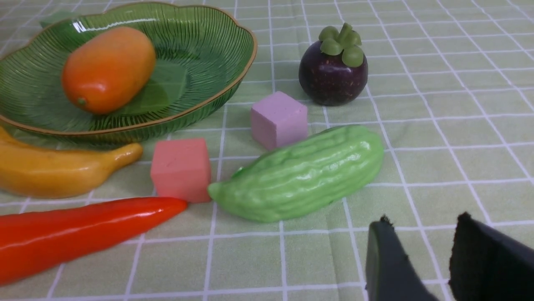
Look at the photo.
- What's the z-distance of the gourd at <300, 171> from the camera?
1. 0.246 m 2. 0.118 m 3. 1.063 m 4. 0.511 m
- 1.
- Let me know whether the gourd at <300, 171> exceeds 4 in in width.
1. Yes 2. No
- 2.
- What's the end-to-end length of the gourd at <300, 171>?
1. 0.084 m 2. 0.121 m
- 2.
